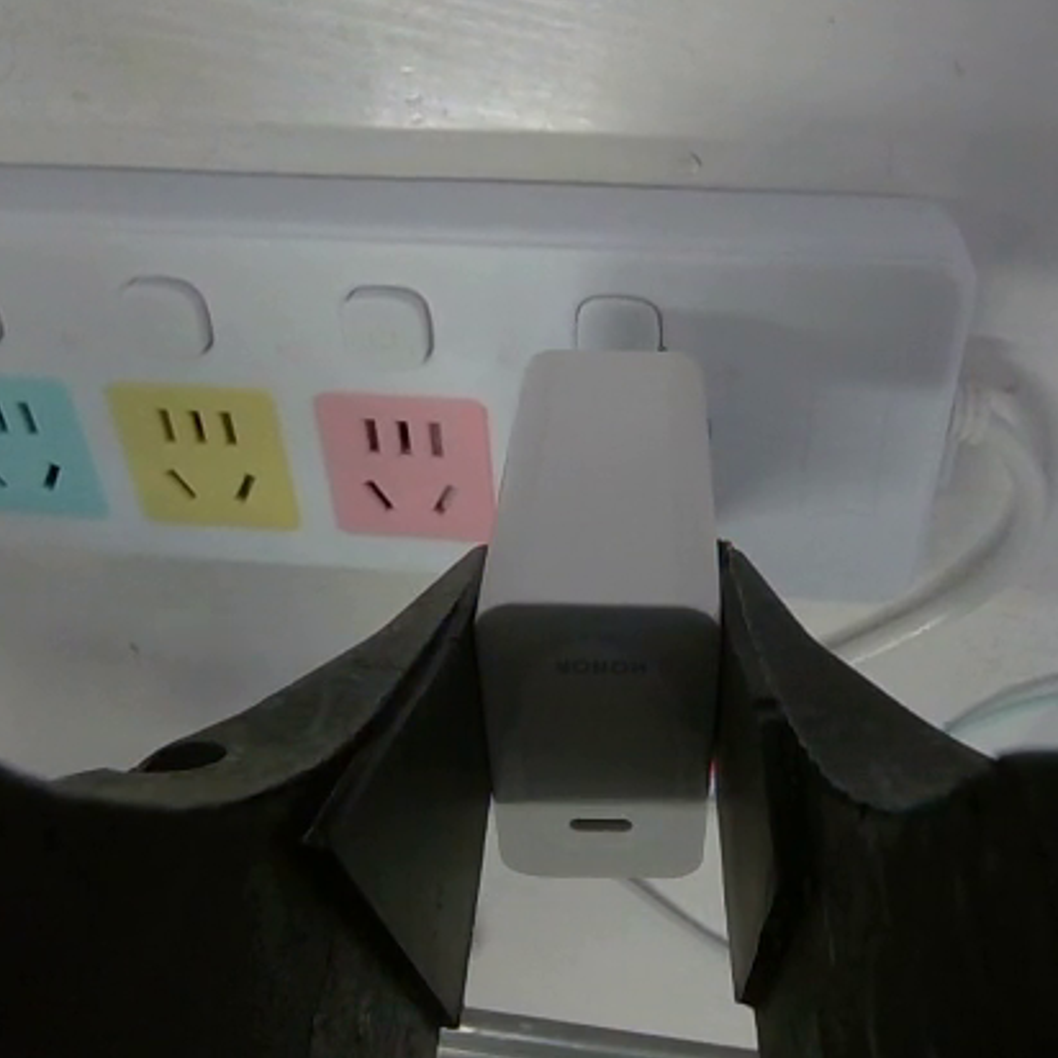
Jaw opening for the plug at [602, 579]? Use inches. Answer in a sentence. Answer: The real-world width of the plug at [602, 579] is close to 1.1 inches.
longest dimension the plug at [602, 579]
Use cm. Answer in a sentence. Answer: The longest measurement of the plug at [602, 579] is around 7.8 centimetres.
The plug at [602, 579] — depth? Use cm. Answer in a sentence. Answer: From the viewpoint of this photo, the plug at [602, 579] is 11.8 centimetres away.
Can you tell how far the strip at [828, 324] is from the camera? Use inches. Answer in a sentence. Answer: The strip at [828, 324] appears at a camera distance of 6.9 inches.
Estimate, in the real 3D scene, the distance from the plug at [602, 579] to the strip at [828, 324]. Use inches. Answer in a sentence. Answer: The straight-line distance between the plug at [602, 579] and the strip at [828, 324] is 3.0 inches.
